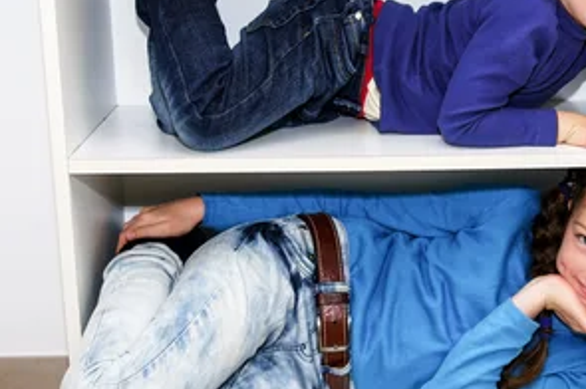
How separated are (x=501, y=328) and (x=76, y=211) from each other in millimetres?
527

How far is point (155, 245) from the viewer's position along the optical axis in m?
1.63

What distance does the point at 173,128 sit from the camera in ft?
5.07

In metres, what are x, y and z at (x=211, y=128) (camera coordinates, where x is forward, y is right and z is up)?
(1.50, -0.10, 0.08)

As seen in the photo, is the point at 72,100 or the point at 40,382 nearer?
the point at 72,100

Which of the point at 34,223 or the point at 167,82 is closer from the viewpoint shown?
the point at 167,82

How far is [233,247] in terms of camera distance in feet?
5.06

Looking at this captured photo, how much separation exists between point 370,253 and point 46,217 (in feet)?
1.63

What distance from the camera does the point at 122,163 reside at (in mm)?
1484

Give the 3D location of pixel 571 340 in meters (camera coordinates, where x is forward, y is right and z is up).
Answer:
(1.58, 0.36, -0.19)

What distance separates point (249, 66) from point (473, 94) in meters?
0.28

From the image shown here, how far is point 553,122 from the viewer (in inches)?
57.7

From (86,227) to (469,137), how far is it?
0.49 m

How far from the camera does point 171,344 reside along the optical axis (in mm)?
1432

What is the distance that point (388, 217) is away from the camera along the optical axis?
5.48ft

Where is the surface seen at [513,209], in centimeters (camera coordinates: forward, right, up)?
(159, 28, -2)

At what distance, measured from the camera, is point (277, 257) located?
1.55 metres

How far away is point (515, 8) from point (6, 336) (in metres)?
0.90

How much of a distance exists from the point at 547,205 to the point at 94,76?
60cm

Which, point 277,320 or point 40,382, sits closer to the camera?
point 277,320

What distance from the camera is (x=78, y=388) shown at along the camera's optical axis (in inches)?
55.7
